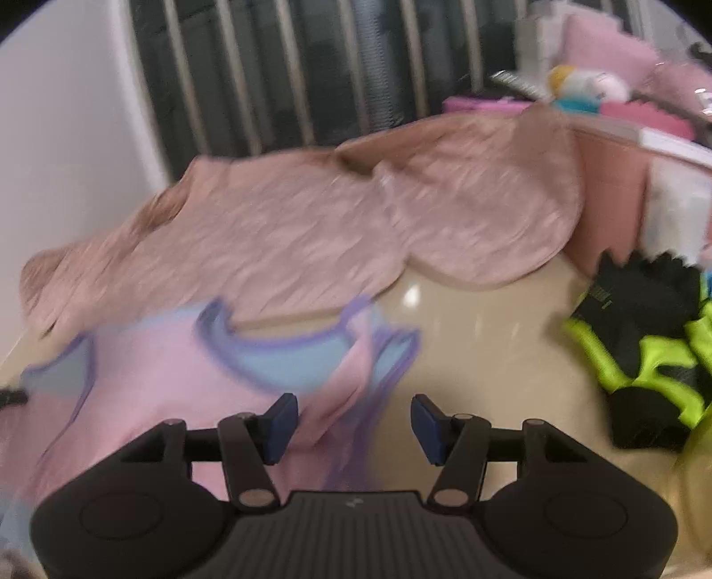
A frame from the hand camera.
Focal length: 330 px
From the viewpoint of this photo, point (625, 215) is 19.9 cm away.
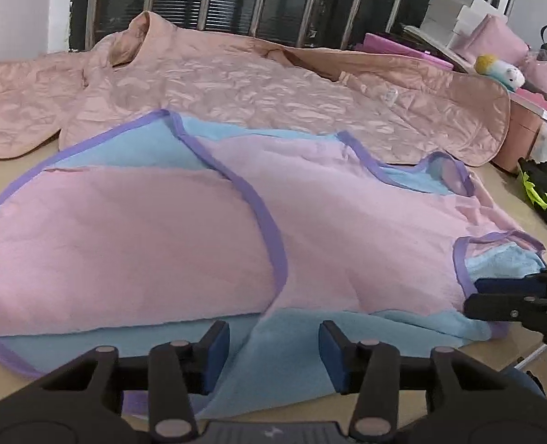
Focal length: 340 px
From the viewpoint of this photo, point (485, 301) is 19.5 cm away.
